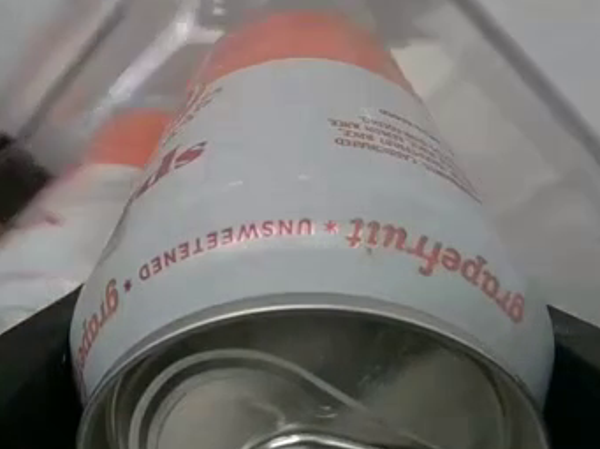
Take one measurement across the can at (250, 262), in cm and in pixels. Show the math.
Real size ~ 5.2 cm
Endpoints: (101, 262), (507, 262)
Size in pixels = 507 - 101 = 406 px
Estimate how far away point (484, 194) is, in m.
0.23
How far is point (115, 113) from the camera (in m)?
0.24
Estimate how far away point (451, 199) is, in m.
0.07
